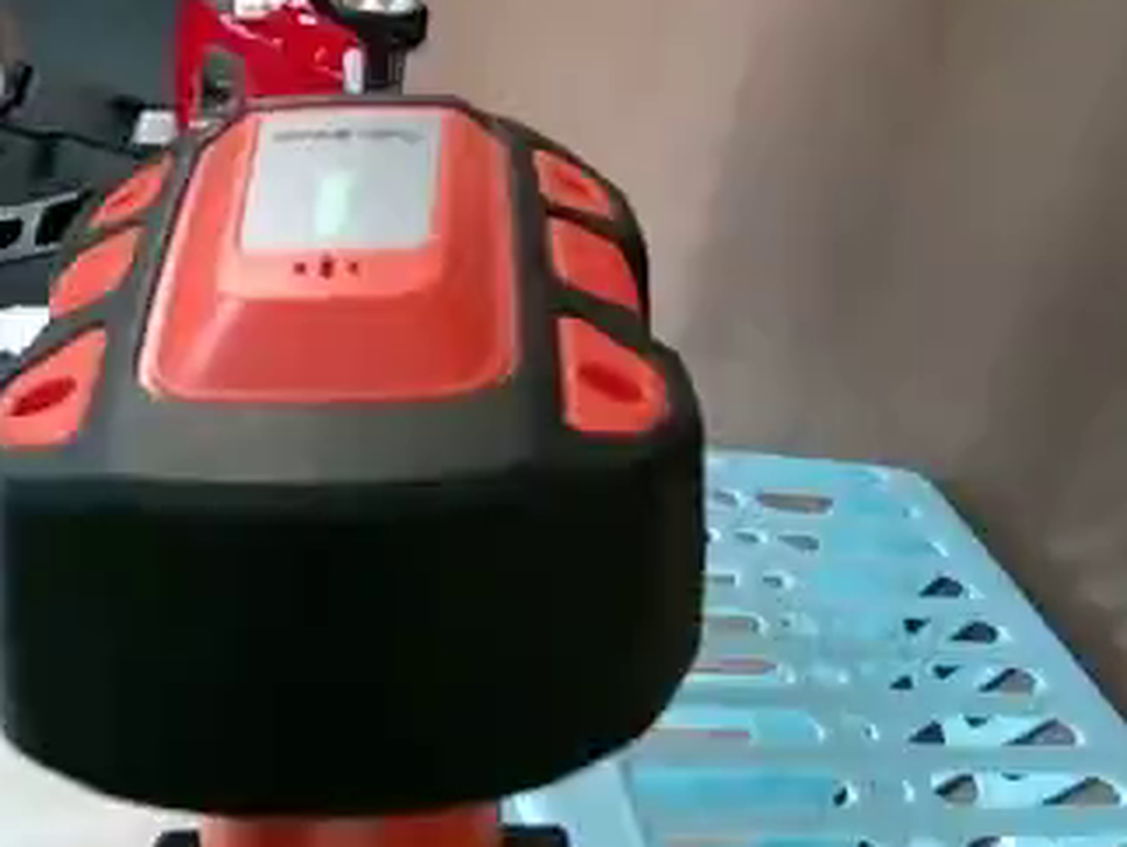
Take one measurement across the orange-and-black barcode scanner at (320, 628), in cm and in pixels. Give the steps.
Physical span ≈ 6.2 cm
Edges: (6, 731), (701, 504)
Span in the image = √((701 − 6)² + (731 − 504)²) = 731 px
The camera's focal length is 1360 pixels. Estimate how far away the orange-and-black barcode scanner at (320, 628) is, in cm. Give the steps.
Depth = focal length × physical span / span in the image = 1360 × 6.2 / 731 = 11.5 cm
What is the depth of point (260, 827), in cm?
13.0
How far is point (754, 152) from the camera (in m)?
0.575
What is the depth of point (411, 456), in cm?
11.0
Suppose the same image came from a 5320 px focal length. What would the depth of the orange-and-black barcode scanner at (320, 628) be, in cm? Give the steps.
Depth = focal length × physical span / span in the image = 5320 × 6.2 / 731 = 45.1 cm
